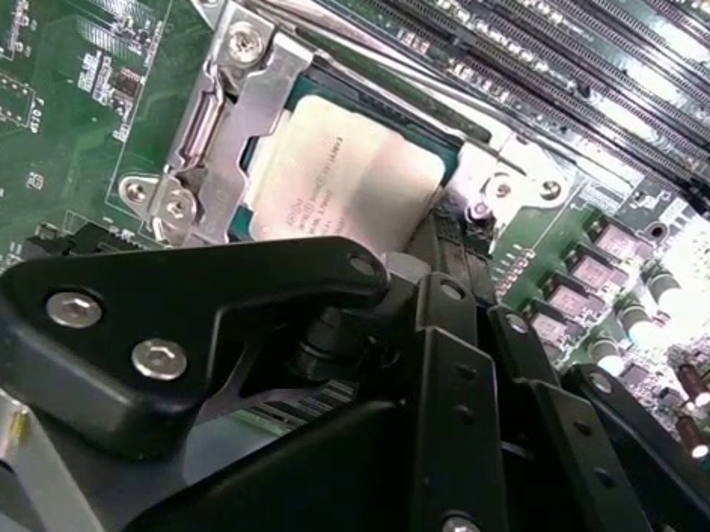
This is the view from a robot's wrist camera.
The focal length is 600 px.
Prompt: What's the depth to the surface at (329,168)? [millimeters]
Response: 148

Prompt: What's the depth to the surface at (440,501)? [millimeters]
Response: 64

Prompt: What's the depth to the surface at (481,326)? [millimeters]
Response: 121

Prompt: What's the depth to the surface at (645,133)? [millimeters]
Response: 140

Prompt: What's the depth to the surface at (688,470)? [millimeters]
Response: 94

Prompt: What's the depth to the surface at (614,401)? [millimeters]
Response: 108

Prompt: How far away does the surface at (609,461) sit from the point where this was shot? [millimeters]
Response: 83

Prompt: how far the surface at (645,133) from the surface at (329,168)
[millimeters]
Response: 77

